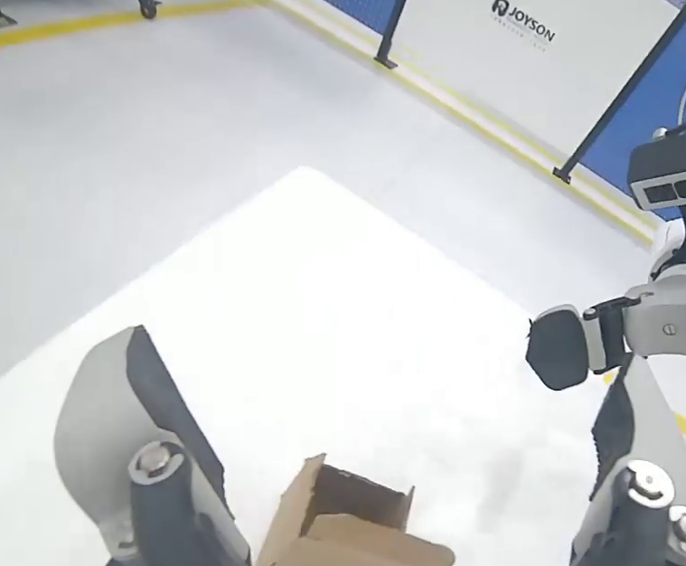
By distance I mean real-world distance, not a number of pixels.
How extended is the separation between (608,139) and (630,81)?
344 mm

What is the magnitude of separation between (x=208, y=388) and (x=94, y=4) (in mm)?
2433

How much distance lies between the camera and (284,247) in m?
0.577

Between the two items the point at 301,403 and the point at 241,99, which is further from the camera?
the point at 241,99

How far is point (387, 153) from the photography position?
219.5cm

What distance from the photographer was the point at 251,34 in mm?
2553

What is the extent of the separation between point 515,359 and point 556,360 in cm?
32.6

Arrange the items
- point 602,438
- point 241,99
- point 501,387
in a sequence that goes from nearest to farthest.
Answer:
point 602,438 < point 501,387 < point 241,99

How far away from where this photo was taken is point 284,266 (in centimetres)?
55.5

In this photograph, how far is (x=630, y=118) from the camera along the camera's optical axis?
2.487 metres

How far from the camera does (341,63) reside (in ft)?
9.013

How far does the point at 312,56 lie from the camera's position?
8.761ft

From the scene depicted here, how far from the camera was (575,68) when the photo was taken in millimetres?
2511

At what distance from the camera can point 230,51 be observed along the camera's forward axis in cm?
233.4

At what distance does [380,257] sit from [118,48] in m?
1.902

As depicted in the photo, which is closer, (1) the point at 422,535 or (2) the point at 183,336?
(1) the point at 422,535

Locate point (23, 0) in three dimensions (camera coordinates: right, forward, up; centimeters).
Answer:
(-132.9, 200.2, 117.7)

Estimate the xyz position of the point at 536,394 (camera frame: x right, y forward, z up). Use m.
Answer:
(0.266, 0.555, -0.152)

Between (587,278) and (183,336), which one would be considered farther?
(587,278)

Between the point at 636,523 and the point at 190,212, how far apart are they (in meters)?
1.514

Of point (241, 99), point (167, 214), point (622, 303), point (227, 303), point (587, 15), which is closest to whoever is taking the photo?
point (622, 303)

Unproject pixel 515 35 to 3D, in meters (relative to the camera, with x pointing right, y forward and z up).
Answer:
(1.023, 2.594, 1.476)

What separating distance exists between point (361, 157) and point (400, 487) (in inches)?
72.77
